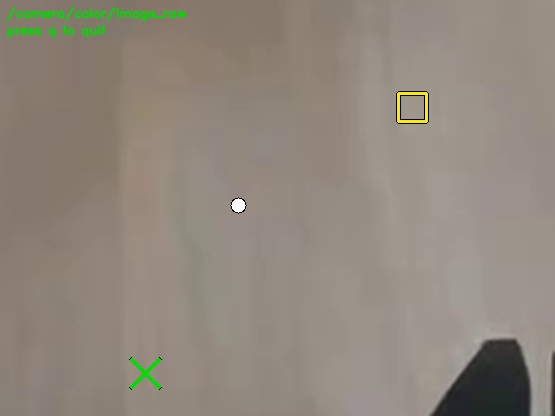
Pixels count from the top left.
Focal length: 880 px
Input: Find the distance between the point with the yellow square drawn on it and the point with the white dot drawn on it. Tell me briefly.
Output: Best guess: 5.6 cm.
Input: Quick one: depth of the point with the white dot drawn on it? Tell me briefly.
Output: Around 24.7 cm.
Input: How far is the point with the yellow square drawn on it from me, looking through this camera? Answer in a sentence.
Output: I'd say 25.2 cm.
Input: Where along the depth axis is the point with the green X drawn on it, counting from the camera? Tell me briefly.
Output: 23.4 cm or so.
